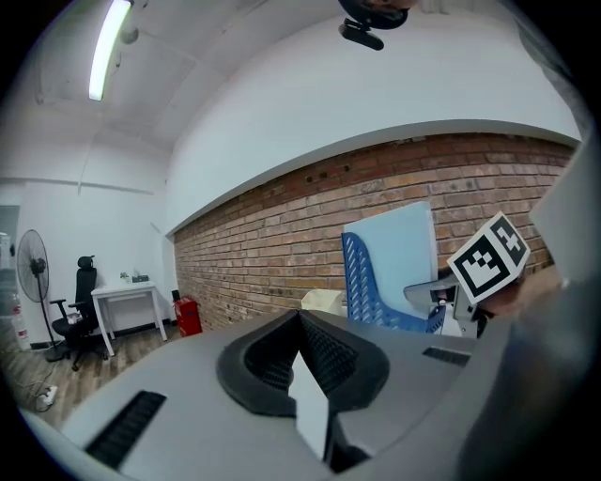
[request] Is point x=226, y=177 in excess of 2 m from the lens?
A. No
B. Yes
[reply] A
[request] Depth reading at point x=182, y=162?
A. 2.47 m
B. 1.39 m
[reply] B
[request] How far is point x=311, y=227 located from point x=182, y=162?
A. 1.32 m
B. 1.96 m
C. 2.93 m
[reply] B
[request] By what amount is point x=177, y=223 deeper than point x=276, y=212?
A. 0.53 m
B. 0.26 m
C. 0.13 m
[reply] A
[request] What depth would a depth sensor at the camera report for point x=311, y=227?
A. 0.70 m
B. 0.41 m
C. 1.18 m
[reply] A
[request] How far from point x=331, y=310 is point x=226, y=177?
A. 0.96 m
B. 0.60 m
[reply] A
